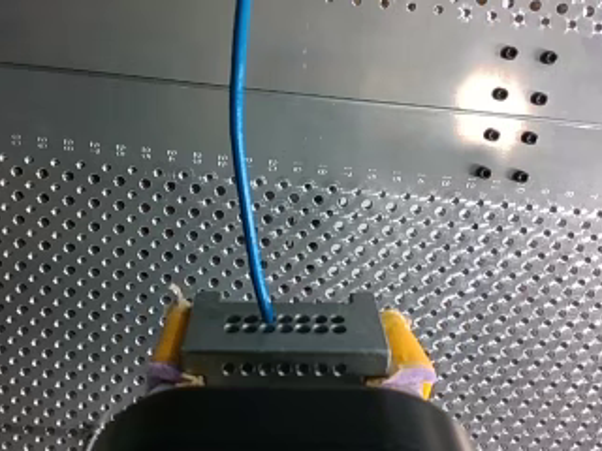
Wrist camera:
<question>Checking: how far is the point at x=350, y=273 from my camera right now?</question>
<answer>48 centimeters</answer>
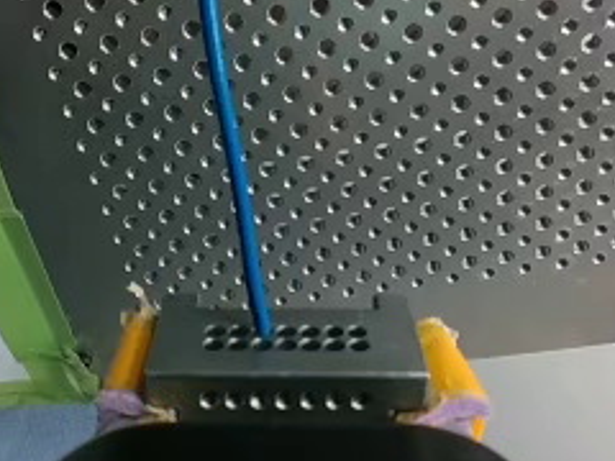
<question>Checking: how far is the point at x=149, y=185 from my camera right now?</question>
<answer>40 centimeters</answer>
